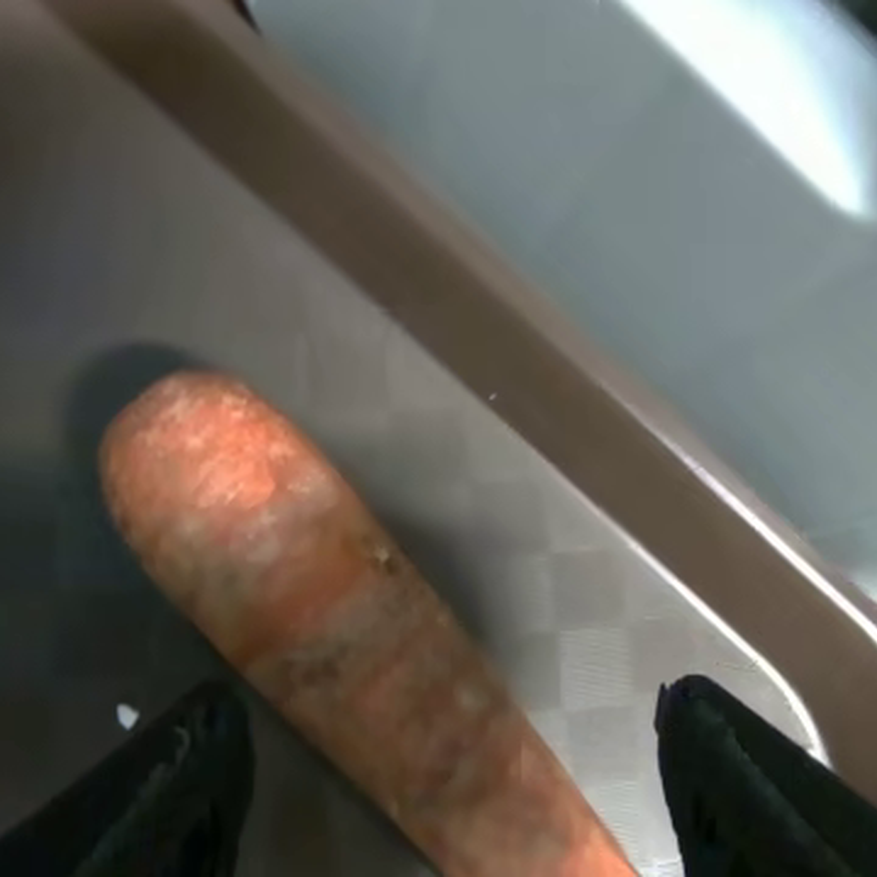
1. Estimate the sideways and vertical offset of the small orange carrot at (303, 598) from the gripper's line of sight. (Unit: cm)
1.6 cm left, 1.4 cm up.
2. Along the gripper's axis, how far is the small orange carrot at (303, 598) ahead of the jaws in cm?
0.6 cm.
